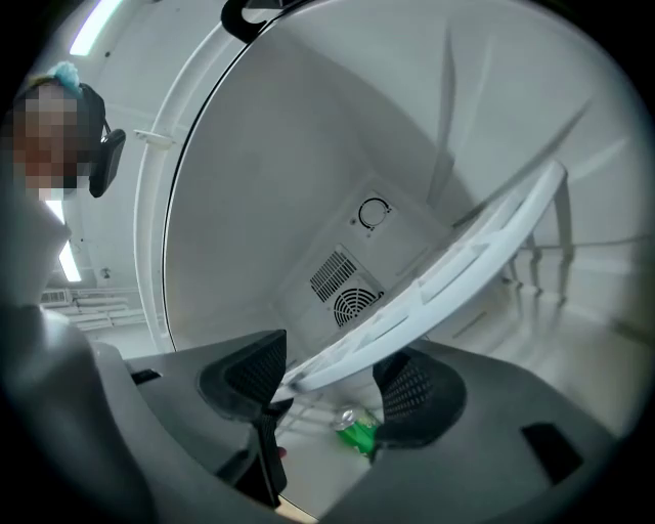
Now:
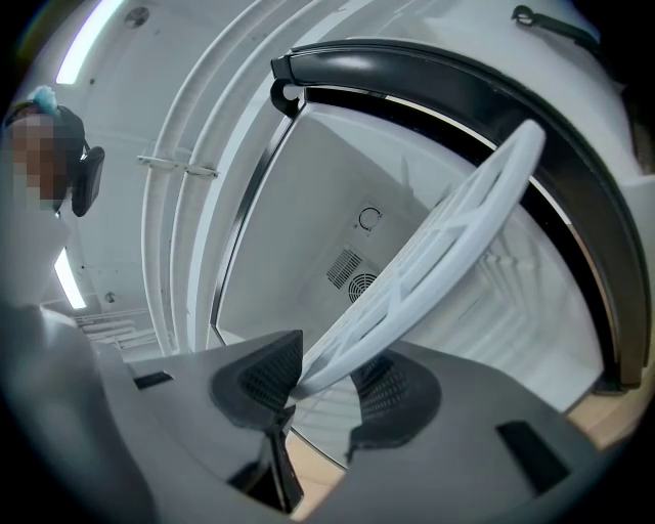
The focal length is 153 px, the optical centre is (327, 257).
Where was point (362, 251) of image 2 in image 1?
[358, 257]
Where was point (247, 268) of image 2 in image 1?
[187, 266]
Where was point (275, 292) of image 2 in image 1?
[241, 296]
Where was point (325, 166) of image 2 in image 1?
[302, 115]
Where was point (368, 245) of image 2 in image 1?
[368, 249]
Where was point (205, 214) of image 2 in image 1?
hidden
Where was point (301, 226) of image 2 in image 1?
[266, 212]
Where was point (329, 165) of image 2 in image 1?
[308, 115]
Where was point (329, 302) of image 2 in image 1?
[309, 316]
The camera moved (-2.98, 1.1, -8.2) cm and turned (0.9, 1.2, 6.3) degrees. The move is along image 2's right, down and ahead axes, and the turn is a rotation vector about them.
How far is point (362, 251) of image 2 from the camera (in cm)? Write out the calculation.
In image 1: (358, 257)
Lens distortion: small
With the camera's turn undone = (358, 257) rotated by (-0.9, -1.2, -6.3) degrees = (355, 256)
Disparity in x = 355 - 362 = -7 px, too small to triangulate
Estimated depth ~ 30.4 cm
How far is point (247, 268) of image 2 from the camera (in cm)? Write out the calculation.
In image 1: (187, 266)
Lens distortion: too large to triangulate
Estimated depth ~ 20.4 cm
